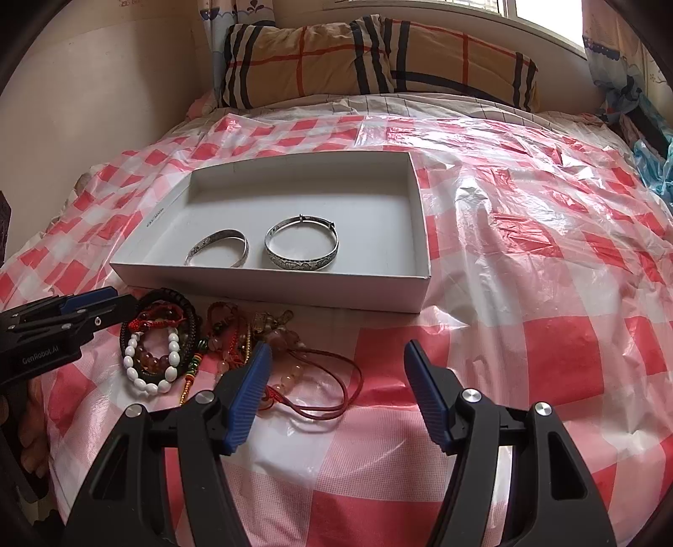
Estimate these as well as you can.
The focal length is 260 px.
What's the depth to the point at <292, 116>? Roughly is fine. Depth: 63 centimetres.
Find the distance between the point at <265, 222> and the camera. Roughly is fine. 25 centimetres.
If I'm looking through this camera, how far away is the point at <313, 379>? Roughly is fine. The camera is 14 centimetres from the point at <313, 379>.
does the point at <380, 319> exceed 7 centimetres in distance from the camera yes
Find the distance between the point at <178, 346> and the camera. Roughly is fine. Estimated at 15 centimetres.
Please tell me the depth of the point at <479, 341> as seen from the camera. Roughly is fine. The point at <479, 341> sits about 13 centimetres away.
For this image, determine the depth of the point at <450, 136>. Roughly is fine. The point at <450, 136> sits about 40 centimetres away.
